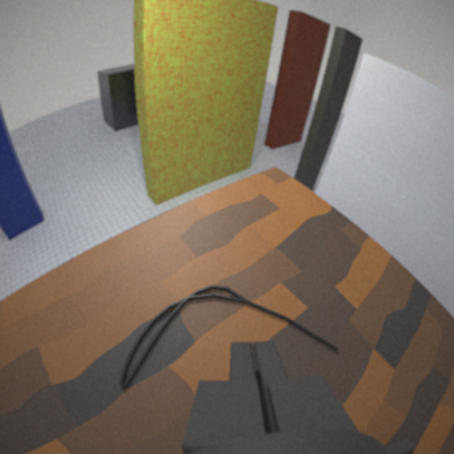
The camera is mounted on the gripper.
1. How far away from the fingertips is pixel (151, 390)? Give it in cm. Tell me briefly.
The distance from the fingertips to pixel (151, 390) is 9.6 cm.
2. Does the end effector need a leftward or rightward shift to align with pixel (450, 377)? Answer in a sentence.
Relative to the end effector, pixel (450, 377) falls on the right.
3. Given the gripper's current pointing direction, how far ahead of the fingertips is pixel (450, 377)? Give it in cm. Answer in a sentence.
The approach depth from the fingertips to pixel (450, 377) is about 4.4 cm.
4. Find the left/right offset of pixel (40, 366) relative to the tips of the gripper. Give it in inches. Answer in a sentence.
Lining my fingers up with pixel (40, 366) takes a sideways move of 7.4 in to the left.
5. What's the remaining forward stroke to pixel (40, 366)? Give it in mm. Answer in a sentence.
The axial distance from the jaws to pixel (40, 366) is 15 mm.
